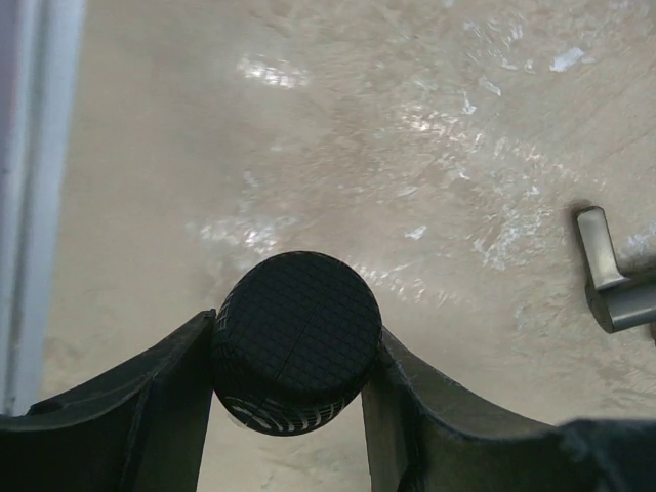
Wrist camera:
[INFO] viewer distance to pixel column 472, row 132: 245 mm
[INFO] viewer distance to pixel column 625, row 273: 273 mm
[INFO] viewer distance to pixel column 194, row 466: 107 mm
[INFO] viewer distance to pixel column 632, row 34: 223 mm
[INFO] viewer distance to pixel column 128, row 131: 252 mm
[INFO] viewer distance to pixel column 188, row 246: 279 mm
